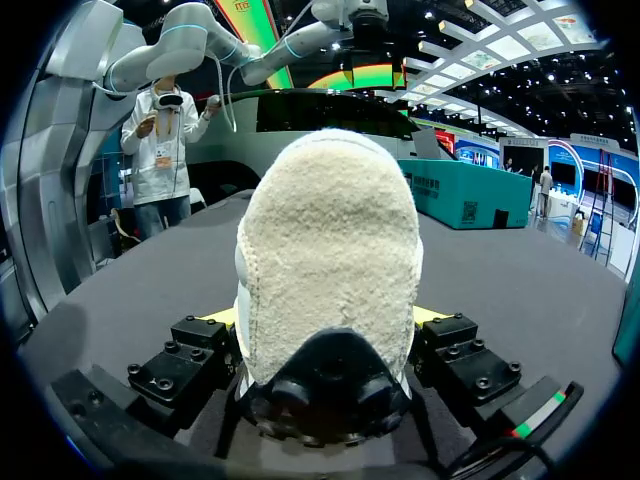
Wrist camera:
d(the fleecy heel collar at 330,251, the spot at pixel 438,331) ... 0.2 feet.
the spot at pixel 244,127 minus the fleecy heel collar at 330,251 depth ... 7.4 feet.
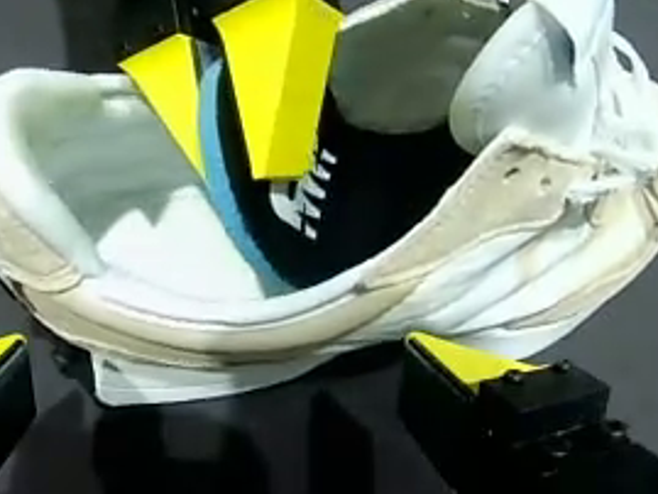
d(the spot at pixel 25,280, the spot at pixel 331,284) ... 0.2 feet.
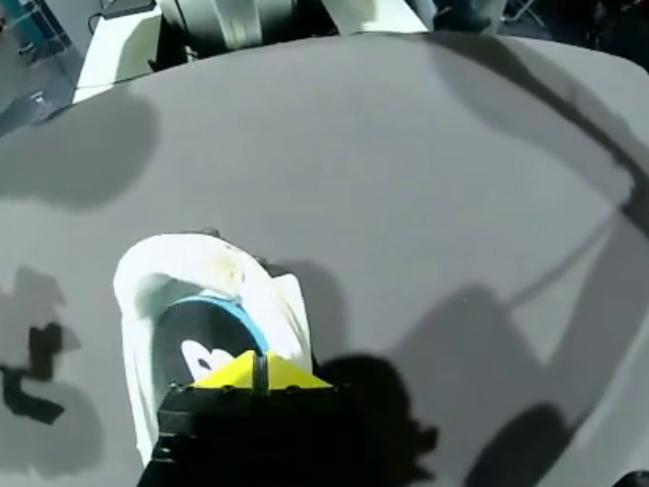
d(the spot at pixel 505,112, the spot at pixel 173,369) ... 1.1 feet.
